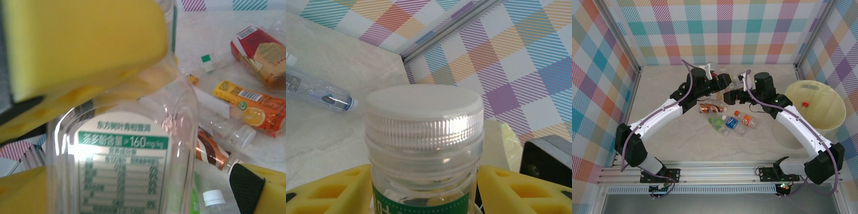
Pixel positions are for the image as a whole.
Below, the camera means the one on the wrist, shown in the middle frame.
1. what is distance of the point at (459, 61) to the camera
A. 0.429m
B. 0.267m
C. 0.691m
C
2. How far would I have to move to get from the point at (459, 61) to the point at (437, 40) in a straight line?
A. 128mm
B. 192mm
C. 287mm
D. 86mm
A
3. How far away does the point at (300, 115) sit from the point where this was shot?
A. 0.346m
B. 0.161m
A
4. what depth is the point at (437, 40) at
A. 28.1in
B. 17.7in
A
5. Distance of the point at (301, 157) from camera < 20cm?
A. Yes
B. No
B
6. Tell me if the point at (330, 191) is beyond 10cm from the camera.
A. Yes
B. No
B
